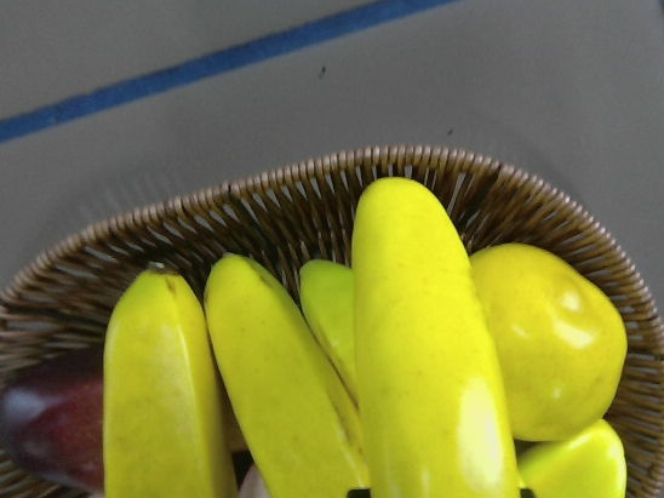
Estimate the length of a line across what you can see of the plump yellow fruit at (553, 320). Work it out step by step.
Physical size ≈ 6.9 cm
Endpoints: (535, 247), (581, 429)
Apparent size = √((581 − 535)² + (429 − 247)²) = 188 px
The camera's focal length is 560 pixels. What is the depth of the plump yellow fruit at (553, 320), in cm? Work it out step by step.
Depth = focal length × physical size / apparent size = 560 × 6.9 / 188 = 20.6 cm
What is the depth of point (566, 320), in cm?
20.1
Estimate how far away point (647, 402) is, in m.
0.242
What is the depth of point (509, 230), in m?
0.245
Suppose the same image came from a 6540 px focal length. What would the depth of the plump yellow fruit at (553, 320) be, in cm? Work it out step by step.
Depth = focal length × physical size / apparent size = 6540 × 6.9 / 188 = 240.0 cm
